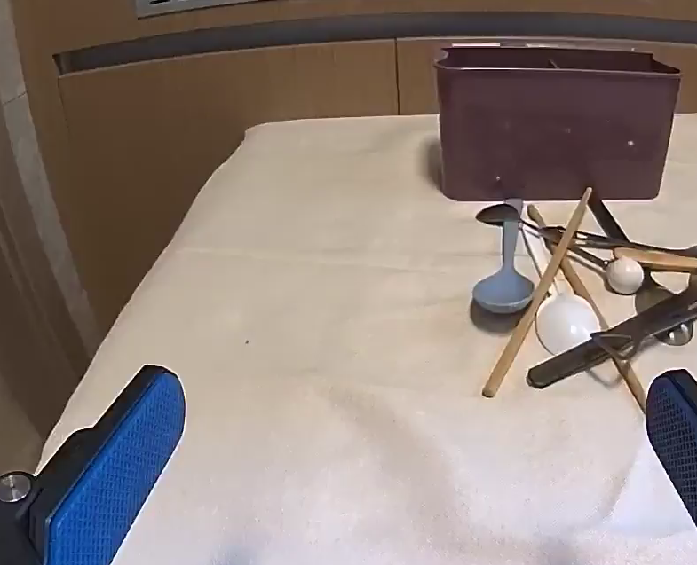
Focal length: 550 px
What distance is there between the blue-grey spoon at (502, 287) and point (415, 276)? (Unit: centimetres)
5.7

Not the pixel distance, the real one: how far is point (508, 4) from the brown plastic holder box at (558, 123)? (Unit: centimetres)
23.0

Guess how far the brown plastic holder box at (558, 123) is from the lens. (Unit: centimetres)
35.6

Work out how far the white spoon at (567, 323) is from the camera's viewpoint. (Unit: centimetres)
27.2

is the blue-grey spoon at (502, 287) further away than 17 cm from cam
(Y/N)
Y

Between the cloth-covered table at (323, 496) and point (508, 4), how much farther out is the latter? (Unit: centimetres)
28.7

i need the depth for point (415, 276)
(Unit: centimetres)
33.3

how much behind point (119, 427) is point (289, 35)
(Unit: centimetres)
46.2

